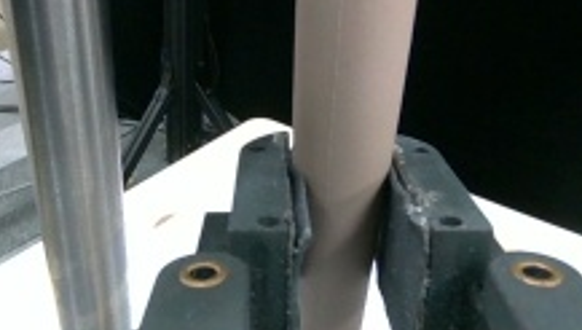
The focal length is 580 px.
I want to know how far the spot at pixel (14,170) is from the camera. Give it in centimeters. 174.7 centimeters
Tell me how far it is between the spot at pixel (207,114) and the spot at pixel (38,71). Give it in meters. 1.594 meters
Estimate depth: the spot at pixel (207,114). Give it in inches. 66.2 inches
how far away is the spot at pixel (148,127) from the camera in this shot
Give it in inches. 63.9 inches
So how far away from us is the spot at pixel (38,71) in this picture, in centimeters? 10.5 centimeters
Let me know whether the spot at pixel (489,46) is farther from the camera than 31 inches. Yes
